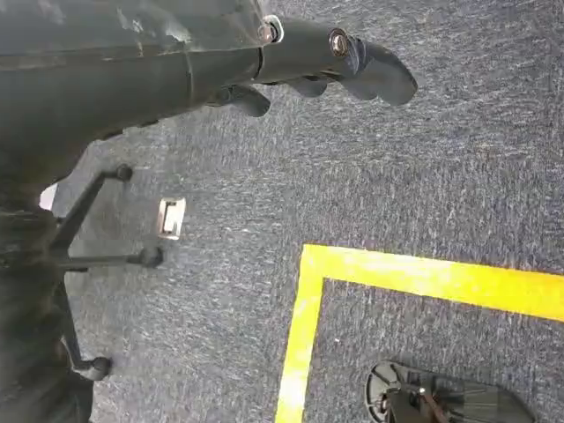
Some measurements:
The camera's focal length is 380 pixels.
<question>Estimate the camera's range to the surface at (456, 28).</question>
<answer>64.8 centimetres.</answer>
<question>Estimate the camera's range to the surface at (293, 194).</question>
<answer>82.0 centimetres.</answer>
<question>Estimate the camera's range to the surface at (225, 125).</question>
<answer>103.5 centimetres.</answer>
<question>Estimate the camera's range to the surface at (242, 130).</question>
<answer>98.0 centimetres.</answer>
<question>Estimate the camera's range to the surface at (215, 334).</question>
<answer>91.0 centimetres.</answer>
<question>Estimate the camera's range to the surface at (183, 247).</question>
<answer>106.2 centimetres.</answer>
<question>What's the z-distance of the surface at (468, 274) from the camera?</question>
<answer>54.9 centimetres.</answer>
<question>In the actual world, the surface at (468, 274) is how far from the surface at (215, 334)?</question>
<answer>60.1 centimetres.</answer>
